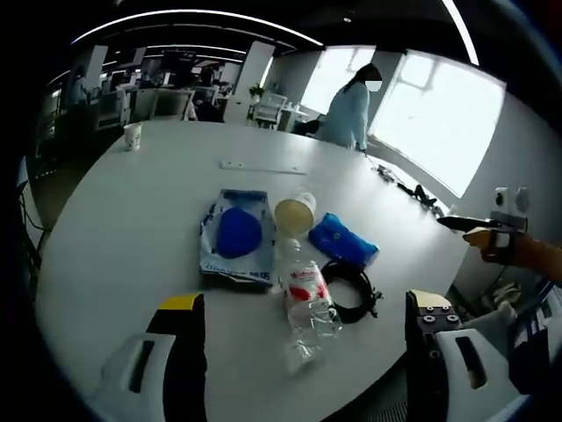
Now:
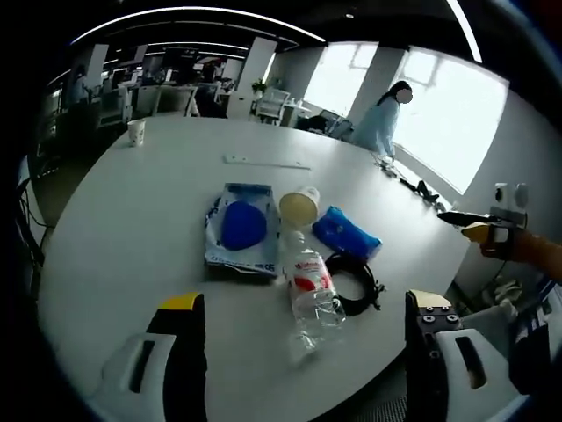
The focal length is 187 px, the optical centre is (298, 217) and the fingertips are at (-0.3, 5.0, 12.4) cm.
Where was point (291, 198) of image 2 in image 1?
[286, 204]
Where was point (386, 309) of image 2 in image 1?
[384, 317]
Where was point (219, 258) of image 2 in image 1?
[213, 267]
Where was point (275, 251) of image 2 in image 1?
[270, 259]
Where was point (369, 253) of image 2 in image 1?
[366, 260]
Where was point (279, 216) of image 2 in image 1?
[275, 223]
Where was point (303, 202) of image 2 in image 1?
[299, 209]
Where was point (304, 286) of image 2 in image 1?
[300, 296]
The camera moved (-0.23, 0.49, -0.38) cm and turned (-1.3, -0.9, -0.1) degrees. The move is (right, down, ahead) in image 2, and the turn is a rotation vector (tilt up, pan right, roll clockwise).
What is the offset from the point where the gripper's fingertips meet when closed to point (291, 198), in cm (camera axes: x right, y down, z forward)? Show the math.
Match in image 1: (286, 204)
Lens distortion: small
Without the rotation = (286, 204) rotated by (1.3, 0.9, 0.1) degrees = (289, 200)
Shift in x = 289 - 291 = -2 px, too small to triangulate
Estimated depth ≈ 34.9 cm
Right of the camera = (x - centre x) * depth / focal length = (291 - 298) * 34.9 / 187 = -1.3 cm
Down from the camera = (y - centre y) * depth / focal length = (198 - 217) * 34.9 / 187 = -3.5 cm
Offset = (right, down, depth) - fingertips = (-1.3, -3.5, 34.9) - (-0.3, 5.0, 12.4) = (-1.0, -8.5, 22.5) cm
Between the fingers? no
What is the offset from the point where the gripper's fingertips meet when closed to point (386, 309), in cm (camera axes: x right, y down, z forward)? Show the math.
Match in image 1: (384, 317)
Lens distortion: too large to triangulate
Estimated depth ≈ 26.9 cm
Right of the camera ≈ 15.3 cm
Down from the camera ≈ 16.1 cm
Offset = (right, down, depth) - fingertips = (15.3, 16.1, 26.9) - (-0.3, 5.0, 12.4) = (15.6, 11.1, 14.5) cm
Between the fingers? no
